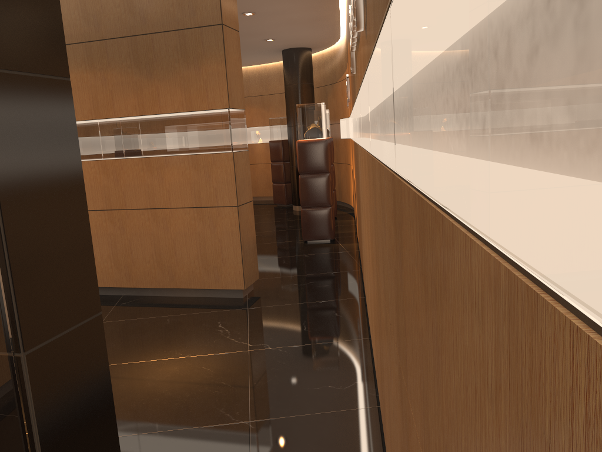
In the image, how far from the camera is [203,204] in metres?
5.09

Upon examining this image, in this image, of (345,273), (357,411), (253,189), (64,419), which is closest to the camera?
(64,419)

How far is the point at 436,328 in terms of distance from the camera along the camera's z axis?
76cm

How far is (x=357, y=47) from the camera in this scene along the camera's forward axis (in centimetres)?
354

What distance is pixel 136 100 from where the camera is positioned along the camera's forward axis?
508 cm

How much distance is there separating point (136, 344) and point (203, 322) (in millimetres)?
632

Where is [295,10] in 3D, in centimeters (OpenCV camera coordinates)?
(-8, -305, 737)

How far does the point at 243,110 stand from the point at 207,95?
423 millimetres

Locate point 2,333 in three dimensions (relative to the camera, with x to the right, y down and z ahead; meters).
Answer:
(-0.92, 0.33, 1.60)

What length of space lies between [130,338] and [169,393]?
115cm

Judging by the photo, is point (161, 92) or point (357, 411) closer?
point (357, 411)

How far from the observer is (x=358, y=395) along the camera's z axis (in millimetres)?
3134

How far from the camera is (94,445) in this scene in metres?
1.97

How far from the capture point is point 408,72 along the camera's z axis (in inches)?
38.6

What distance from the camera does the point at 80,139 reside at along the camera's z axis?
5.33m

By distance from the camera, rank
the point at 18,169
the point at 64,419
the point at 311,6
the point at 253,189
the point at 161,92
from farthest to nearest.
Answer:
the point at 253,189, the point at 311,6, the point at 161,92, the point at 64,419, the point at 18,169

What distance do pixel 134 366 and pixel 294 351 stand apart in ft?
3.78

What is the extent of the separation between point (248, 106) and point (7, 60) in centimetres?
1165

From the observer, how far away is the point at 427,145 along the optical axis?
2.62 feet

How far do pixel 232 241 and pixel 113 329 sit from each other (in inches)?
52.6

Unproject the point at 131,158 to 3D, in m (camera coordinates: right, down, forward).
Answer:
(-1.69, -0.67, 5.21)

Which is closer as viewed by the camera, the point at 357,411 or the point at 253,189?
the point at 357,411

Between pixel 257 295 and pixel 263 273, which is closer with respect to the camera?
pixel 257 295
